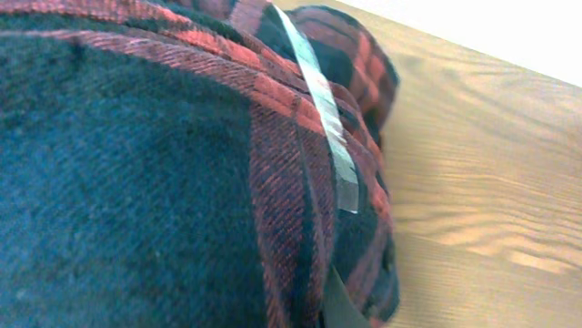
which farther the point at (547, 18) vs the point at (522, 139) ... the point at (522, 139)
estimated depth of the point at (415, 199) ... 42.1 cm
closer to viewer the point at (506, 62) vs the point at (446, 220) ... the point at (446, 220)
the point at (506, 97) camera range ... 50.0 cm
viewer distance to the point at (546, 108) ... 51.0 cm
Euclidean distance the point at (506, 97) to the point at (547, 18) ... 12.4 cm
